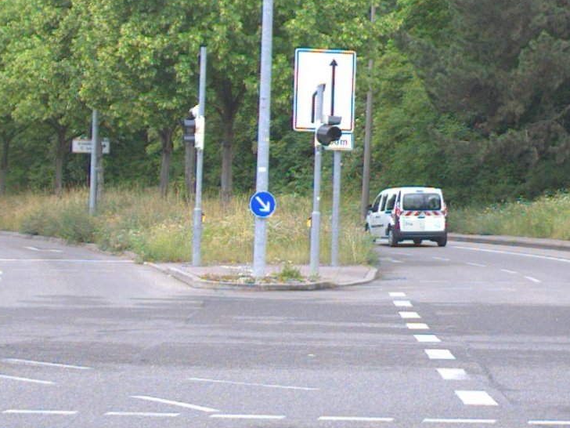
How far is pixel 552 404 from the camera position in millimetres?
19727

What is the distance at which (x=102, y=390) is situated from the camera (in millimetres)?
20722

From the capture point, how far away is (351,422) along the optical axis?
17770mm

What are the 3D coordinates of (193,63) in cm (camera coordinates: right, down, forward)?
(-211, -341, 6164)

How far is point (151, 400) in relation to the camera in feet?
64.2

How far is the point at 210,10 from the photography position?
61.7m

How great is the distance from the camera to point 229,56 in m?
61.5

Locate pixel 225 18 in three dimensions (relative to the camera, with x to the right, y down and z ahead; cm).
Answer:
(-135, -446, 6165)

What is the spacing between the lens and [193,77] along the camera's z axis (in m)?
61.9

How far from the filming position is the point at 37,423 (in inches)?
679

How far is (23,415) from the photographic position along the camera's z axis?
58.9 ft
